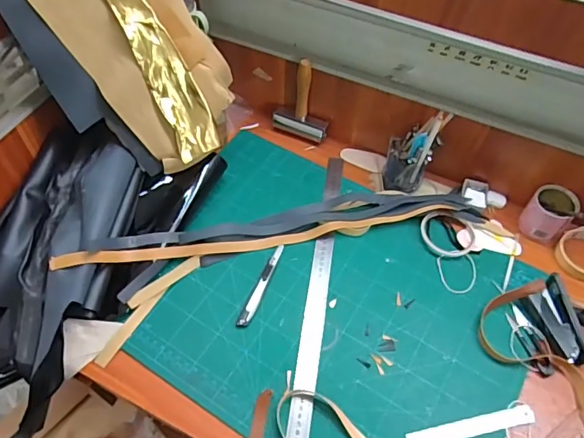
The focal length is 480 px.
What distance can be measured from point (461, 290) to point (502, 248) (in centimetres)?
10.3

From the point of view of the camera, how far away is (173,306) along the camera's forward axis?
2.327 feet

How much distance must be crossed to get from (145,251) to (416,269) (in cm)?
41.2

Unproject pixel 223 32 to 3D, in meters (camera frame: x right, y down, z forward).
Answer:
(-0.122, -0.330, 0.851)

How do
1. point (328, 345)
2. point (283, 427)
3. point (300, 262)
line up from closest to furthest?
point (283, 427) < point (328, 345) < point (300, 262)

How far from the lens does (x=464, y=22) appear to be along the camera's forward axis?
2.167ft

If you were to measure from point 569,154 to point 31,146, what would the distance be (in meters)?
0.826

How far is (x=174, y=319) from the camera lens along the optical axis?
2.295ft

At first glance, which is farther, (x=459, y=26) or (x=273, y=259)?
(x=273, y=259)

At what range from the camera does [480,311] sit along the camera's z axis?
71.9cm

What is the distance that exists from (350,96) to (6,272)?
60.6 cm

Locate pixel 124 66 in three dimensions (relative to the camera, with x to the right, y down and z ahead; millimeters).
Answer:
(-253, -230, 720)

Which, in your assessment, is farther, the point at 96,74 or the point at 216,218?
the point at 216,218

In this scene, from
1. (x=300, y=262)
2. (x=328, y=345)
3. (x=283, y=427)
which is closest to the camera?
(x=283, y=427)

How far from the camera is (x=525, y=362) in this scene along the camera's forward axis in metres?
0.679

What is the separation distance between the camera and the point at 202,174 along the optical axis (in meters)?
0.819

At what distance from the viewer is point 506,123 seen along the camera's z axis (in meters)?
0.735

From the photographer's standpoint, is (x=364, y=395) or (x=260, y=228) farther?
(x=260, y=228)

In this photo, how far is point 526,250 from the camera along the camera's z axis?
0.777 metres

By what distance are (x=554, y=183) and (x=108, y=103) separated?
711 mm

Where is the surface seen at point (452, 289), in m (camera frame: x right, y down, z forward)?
(0.243, 0.106, 0.742)

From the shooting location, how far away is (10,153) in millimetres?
729

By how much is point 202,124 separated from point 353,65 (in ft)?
0.914
